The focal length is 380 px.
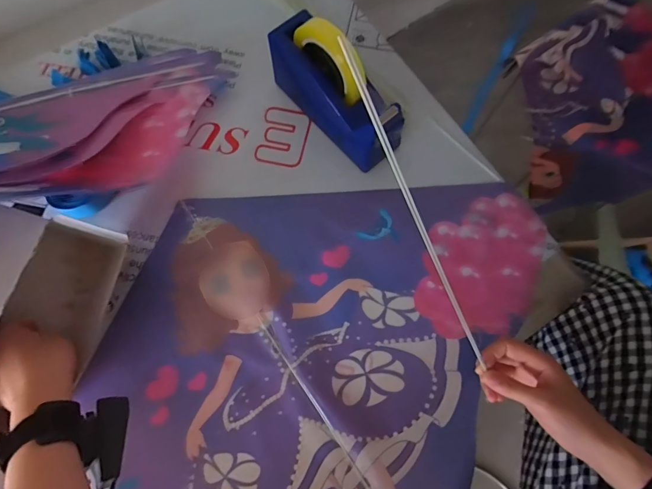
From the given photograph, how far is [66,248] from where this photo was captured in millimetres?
475

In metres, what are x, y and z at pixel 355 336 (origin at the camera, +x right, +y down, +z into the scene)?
(0.037, 0.115, 0.469)

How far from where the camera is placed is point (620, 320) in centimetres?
41.3

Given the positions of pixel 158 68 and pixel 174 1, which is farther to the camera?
pixel 174 1

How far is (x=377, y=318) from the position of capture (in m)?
0.475

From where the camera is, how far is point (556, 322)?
47.3 cm

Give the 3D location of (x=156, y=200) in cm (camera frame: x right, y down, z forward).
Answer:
(-22.5, -5.9, 50.3)

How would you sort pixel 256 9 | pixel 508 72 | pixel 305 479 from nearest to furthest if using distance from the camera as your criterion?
pixel 305 479, pixel 256 9, pixel 508 72

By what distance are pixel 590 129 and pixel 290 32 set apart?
1.680 ft

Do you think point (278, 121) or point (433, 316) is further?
point (278, 121)

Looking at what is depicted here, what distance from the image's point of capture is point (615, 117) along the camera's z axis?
0.626m

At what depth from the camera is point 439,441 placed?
0.437 m

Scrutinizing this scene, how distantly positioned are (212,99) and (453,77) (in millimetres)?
1073

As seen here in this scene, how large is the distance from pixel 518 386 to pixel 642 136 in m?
0.588

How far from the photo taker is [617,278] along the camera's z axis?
0.463m

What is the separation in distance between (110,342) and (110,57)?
407 mm

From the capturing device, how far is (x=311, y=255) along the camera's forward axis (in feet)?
1.642

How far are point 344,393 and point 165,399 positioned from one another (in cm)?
21.3

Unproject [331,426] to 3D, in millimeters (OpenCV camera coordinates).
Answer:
(6, 212, 439)

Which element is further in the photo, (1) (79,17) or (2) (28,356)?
(1) (79,17)

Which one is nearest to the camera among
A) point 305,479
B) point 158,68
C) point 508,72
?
point 305,479

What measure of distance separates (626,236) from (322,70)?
97.1cm

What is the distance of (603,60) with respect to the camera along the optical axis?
2.301 ft
